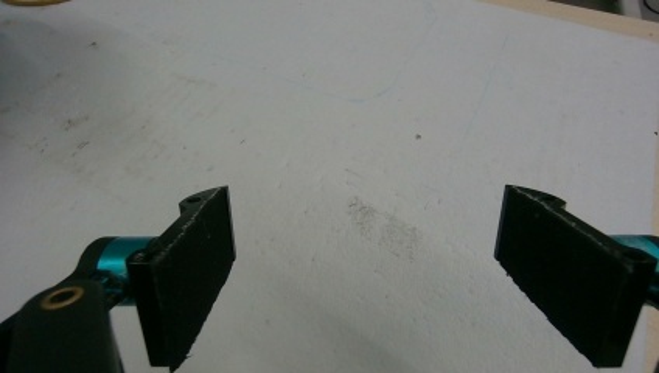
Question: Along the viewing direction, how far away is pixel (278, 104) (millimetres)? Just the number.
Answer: 282

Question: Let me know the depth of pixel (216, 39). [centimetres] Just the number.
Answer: 34

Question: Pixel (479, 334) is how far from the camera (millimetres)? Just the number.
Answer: 176

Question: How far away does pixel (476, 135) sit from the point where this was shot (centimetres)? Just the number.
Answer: 25

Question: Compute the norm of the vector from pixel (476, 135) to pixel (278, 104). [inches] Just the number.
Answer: 6

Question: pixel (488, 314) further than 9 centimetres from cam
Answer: yes

